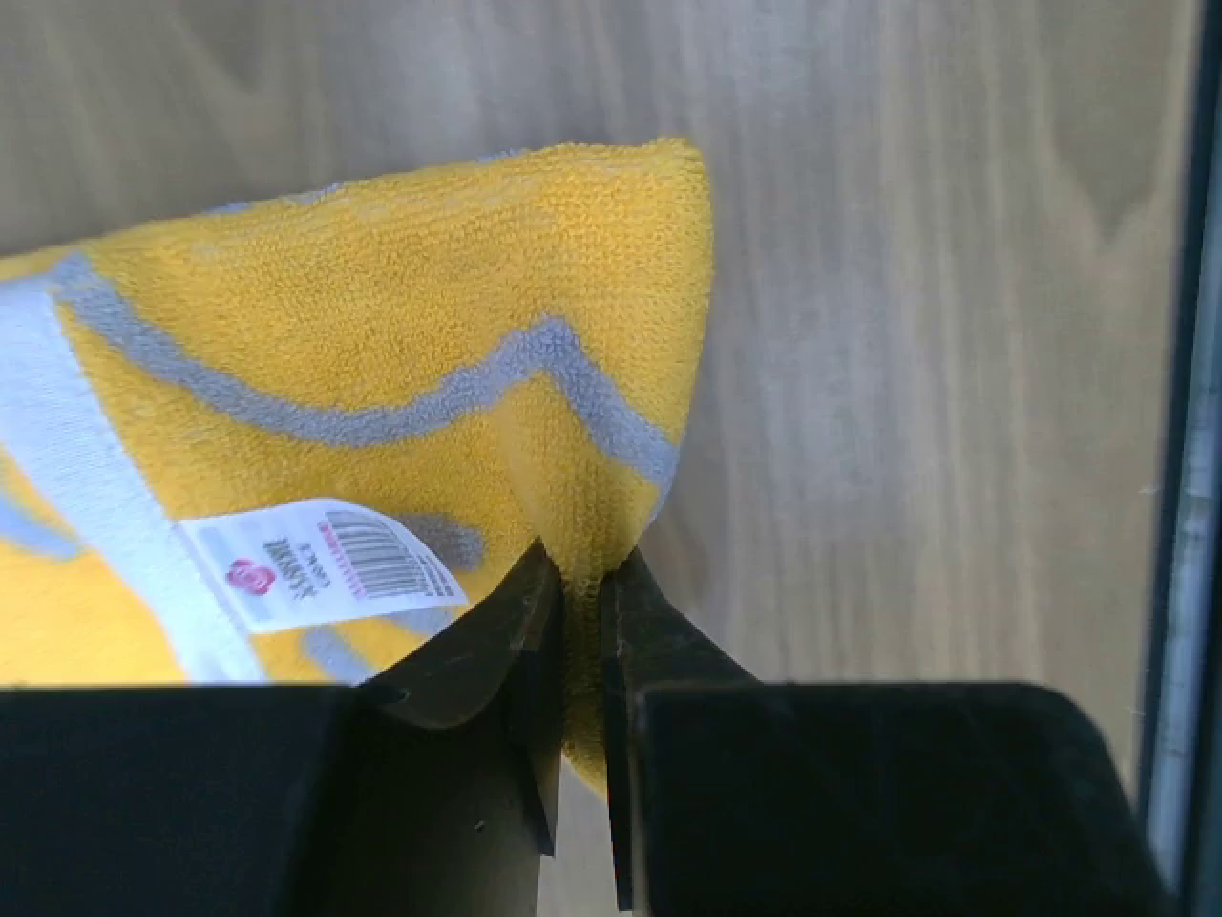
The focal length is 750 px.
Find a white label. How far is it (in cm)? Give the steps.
Pixel: (308, 562)
Edges: (204, 578), (425, 546)
Span in the image = sqrt((425 - 204)^2 + (578 - 546)^2) = 223 px
True span ≈ 4.7 cm
Distance from the camera = focal length * true span / span in the image = 750 * 4.7 / 223 = 15.8 cm
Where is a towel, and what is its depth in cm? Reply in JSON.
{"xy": [447, 348], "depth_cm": 13.5}
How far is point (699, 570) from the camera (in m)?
0.18
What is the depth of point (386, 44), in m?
0.14
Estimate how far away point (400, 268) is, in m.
0.13
